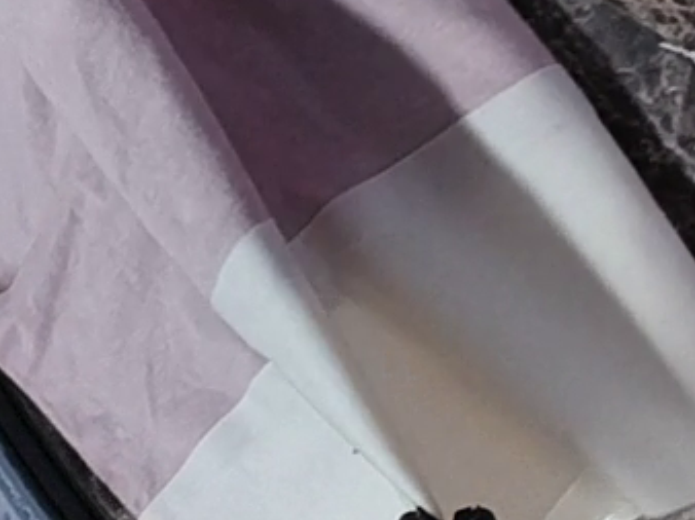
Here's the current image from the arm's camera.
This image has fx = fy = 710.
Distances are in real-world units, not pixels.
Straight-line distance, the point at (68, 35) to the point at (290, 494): 0.12 meters.
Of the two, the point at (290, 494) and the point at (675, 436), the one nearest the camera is the point at (675, 436).
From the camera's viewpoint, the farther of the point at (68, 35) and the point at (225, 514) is the point at (225, 514).
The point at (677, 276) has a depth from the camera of 0.10 meters.
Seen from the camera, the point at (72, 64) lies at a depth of 0.10 meters.
